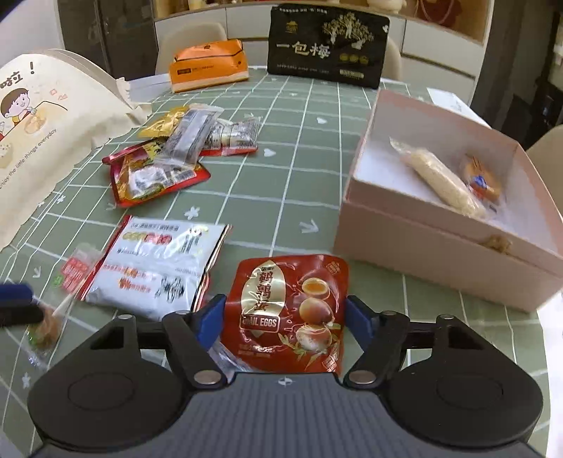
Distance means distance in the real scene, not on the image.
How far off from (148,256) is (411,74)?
4.357 feet

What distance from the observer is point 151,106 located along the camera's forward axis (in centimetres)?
39.0

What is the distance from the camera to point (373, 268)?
0.186 metres

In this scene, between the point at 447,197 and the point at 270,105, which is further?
the point at 270,105

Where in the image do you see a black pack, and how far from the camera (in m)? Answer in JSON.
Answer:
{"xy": [327, 46], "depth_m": 0.413}

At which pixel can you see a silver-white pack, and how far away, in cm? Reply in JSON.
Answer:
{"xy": [158, 264], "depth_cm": 16.6}

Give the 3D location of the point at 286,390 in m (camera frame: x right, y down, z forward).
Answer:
(0.000, 0.034, 0.052)

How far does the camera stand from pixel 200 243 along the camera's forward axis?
7.10 inches

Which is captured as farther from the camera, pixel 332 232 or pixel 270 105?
pixel 270 105

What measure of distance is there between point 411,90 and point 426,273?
0.476 meters

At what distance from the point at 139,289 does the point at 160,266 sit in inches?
0.86

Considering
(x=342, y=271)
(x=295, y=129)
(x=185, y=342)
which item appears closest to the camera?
(x=185, y=342)

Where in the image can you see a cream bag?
[46, 134]

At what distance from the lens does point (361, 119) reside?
338mm

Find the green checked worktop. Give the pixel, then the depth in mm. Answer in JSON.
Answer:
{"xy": [299, 169], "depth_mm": 259}

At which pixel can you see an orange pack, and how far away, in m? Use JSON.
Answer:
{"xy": [208, 65], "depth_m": 0.405}

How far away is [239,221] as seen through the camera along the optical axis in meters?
0.214

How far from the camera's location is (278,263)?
0.140 metres

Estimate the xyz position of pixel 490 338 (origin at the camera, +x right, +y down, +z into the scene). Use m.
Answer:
(0.155, 0.076, 0.142)

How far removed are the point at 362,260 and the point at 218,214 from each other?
0.123 meters

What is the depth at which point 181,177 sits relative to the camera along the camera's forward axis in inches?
9.48

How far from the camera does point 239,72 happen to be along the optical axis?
432 millimetres

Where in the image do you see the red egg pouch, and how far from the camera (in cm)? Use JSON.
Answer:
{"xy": [291, 313], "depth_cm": 12.2}
